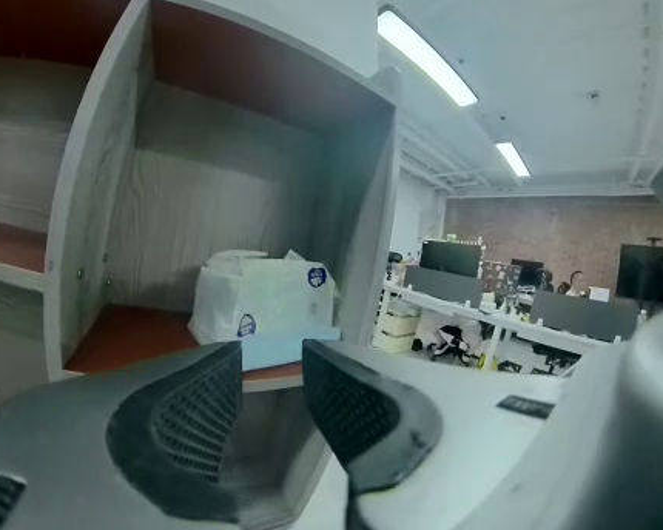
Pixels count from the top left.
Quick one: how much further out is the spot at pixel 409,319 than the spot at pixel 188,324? 2.545m more distance.
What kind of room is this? An office with desks and monitors
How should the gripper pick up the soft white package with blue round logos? Grip its sides gently, without crushing it.
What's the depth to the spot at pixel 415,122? Looks like 2.754m.
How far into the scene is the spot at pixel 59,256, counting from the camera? It's about 0.078m away.
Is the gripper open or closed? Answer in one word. Open
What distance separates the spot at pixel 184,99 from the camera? Looks like 0.190m.
